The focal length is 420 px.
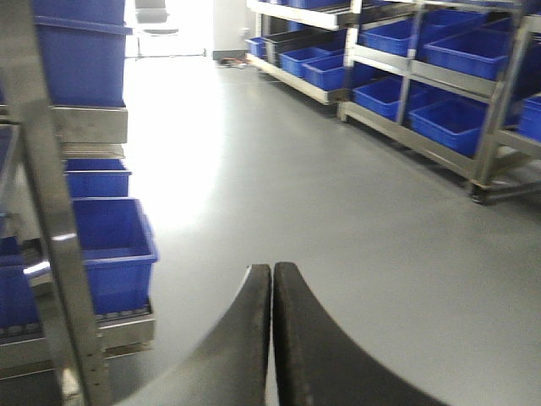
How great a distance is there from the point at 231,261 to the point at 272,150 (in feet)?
4.017

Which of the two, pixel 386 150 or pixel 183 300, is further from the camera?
pixel 386 150

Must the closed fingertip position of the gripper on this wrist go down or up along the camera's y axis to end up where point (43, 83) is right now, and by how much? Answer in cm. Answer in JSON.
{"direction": "up", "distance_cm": 20.4}

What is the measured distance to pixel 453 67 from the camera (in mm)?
2259

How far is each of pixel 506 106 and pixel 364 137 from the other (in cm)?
110.5

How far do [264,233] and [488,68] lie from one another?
4.423 ft

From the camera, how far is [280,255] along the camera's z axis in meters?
1.697

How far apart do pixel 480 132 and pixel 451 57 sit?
431mm

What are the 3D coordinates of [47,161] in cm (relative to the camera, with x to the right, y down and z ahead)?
(-38.8, -5.1, 73.8)

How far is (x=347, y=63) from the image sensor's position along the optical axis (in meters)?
3.198

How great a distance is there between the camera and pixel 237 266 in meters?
1.621

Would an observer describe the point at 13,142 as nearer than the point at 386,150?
Yes

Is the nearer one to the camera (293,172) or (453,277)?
(453,277)

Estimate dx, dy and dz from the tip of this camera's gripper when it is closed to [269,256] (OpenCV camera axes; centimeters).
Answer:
(-0.3, 23.8, 156.3)

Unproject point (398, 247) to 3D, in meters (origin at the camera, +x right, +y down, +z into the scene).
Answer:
(0.542, 0.242, 1.776)

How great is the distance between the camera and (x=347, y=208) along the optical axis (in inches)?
81.41

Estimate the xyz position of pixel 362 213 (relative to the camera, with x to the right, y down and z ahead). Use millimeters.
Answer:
(445, 114, 2028)

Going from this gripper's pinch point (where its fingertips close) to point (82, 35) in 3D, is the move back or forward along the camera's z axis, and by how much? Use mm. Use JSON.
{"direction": "forward", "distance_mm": 641}

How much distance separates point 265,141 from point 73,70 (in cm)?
213.9

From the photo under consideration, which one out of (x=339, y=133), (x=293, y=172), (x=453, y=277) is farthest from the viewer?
(x=339, y=133)

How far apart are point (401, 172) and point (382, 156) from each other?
238mm

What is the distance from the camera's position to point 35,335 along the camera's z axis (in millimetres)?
1057

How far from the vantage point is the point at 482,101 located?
6.922ft

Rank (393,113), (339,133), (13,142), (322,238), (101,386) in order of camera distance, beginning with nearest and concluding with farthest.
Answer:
(13,142)
(101,386)
(322,238)
(393,113)
(339,133)

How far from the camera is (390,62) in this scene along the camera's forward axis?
2745 mm

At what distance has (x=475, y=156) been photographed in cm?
218.2

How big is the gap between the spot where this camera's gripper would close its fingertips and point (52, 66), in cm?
79.9
